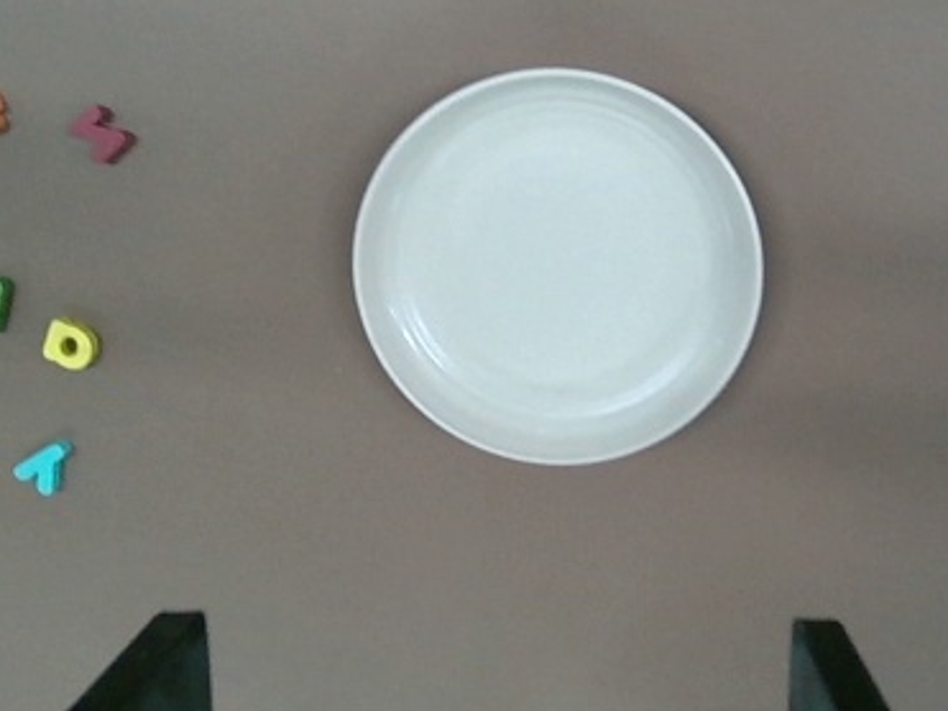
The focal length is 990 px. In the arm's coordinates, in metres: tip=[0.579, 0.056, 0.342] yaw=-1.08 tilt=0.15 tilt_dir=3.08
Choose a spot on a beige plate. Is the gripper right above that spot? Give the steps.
Beige plate: at (558, 269)
Going straight down, the gripper lands at: (597, 236)
Offset right in the picture ≈ -0.021 m
Offset up in the picture ≈ -0.017 m
Picture right, in the arm's axes = (cos(yaw), sin(yaw)) = (cos(-1.08), sin(-1.08)) = (0.471, -0.882)
Picture up, in the arm's axes = (-sin(yaw), cos(yaw)) = (0.882, 0.471)
Move = offset right × picture right + offset up × picture up = -0.021 × (0.471, -0.882) + (-0.017) × (0.882, 0.471) = (-0.025, 0.011) m
New position = tip + move = (0.579, 0.056) + (-0.025, 0.011) = (0.554, 0.067) m
Length of the move = √((-0.025)² + 0.011²) = 0.027 m
Lined up (within 0.02 m)? 0.027 ≥ 0.02, so no
